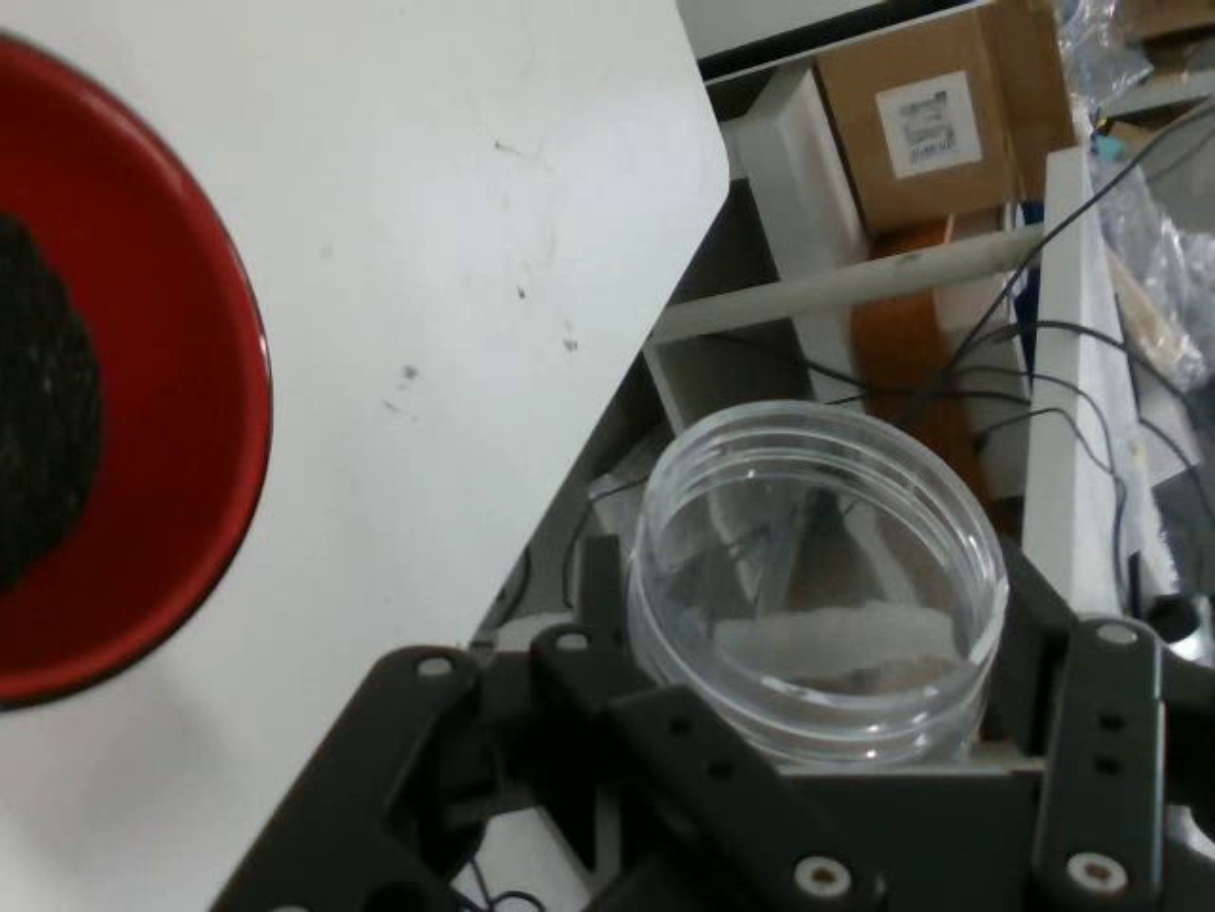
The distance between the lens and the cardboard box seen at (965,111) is 1262 millimeters.
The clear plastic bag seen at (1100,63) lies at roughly 1347 millimeters from the camera.
